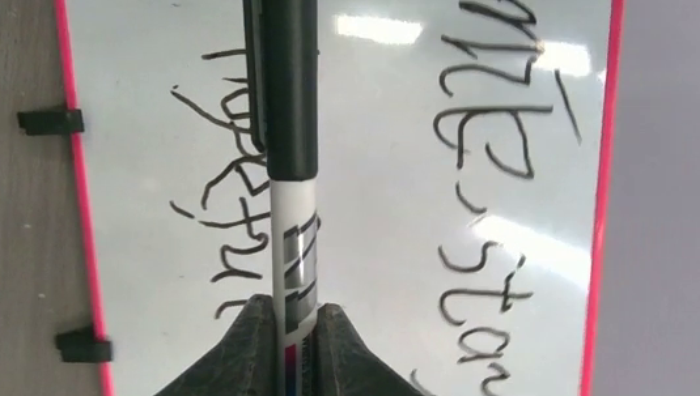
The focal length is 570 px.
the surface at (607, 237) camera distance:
61.3cm.
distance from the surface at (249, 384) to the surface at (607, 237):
59.9cm.
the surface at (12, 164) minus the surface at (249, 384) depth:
23.0cm.
